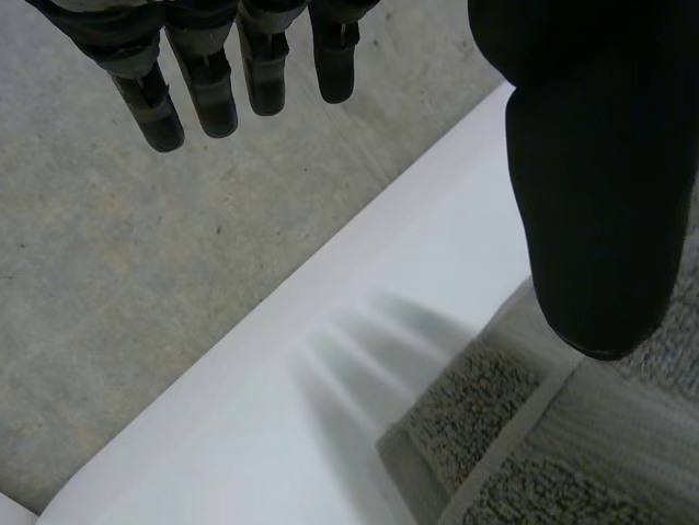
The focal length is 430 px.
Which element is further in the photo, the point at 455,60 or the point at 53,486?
the point at 455,60

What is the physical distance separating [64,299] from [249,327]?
0.200 meters

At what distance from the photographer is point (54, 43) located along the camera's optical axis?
436mm

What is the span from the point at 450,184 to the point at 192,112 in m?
0.300

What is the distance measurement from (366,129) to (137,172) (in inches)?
11.13

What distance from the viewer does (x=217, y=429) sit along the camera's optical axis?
361 millimetres

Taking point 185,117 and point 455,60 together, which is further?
point 455,60

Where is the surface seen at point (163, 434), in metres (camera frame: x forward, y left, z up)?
(0.416, 0.181, -0.168)

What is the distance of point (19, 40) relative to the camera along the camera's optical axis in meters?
0.426

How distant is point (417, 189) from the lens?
492 mm

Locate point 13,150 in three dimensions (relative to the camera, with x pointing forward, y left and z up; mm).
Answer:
(435, 341, 114)

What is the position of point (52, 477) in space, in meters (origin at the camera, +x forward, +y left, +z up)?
(0.479, 0.335, -0.242)

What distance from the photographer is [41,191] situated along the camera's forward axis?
1.465ft

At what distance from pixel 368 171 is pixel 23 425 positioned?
1.630ft

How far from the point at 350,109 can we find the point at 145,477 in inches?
18.24

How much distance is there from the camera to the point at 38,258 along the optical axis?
45.2cm

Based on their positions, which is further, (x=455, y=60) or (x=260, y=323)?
(x=455, y=60)

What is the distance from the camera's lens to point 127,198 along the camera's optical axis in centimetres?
47.6

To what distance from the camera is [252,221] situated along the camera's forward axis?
528 millimetres

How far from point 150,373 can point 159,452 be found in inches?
5.24

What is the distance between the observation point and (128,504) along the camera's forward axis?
0.355 metres
